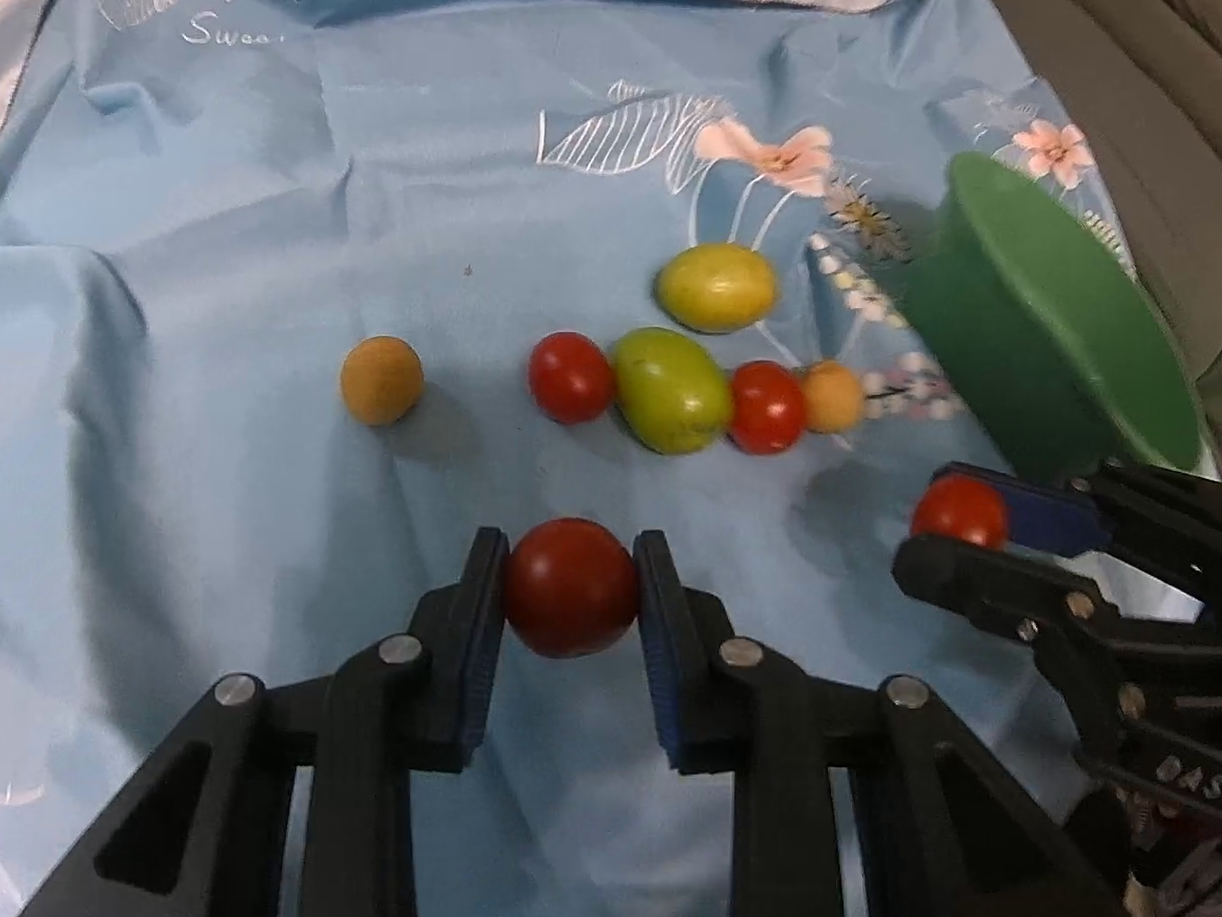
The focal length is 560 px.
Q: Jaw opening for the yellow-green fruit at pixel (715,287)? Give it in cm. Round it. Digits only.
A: 3
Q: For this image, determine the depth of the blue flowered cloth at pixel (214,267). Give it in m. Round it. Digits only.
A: 0.17
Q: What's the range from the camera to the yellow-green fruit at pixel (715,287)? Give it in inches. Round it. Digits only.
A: 7
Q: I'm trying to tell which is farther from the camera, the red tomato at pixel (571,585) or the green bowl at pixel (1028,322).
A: green bowl
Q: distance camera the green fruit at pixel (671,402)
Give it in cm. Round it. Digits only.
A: 16
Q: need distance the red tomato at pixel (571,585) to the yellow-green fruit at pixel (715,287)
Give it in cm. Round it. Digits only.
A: 13
